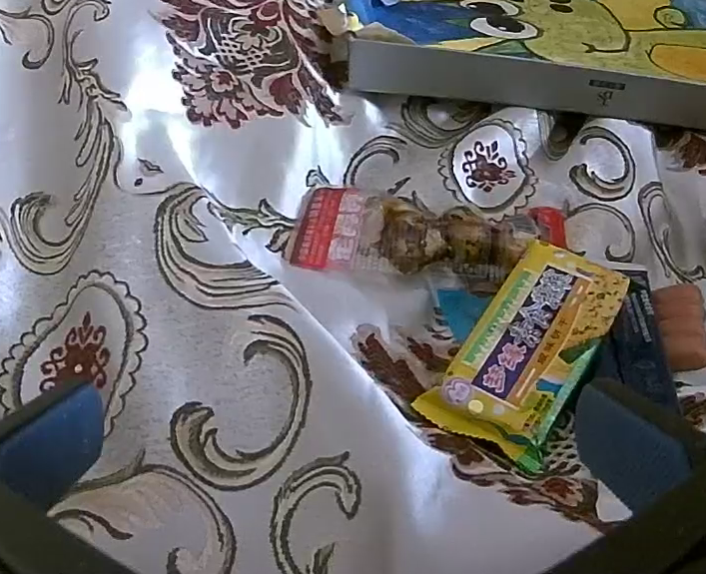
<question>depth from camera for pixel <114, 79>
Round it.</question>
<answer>14in</answer>
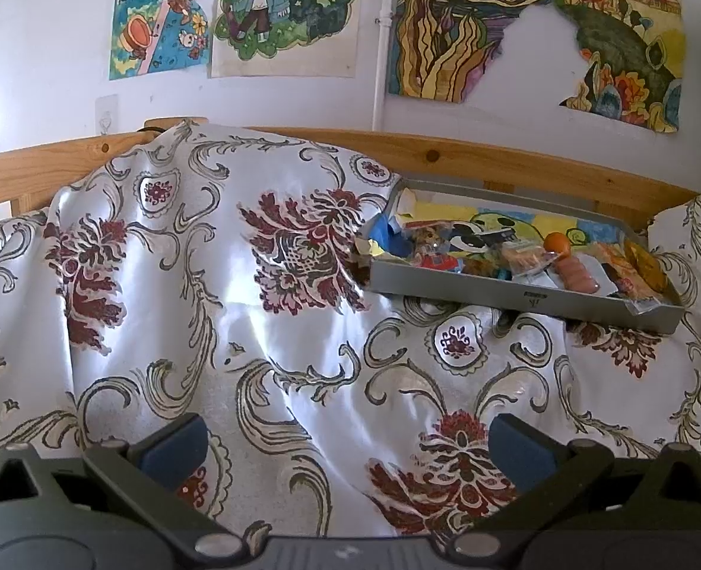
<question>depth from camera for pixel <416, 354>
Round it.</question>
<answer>15in</answer>
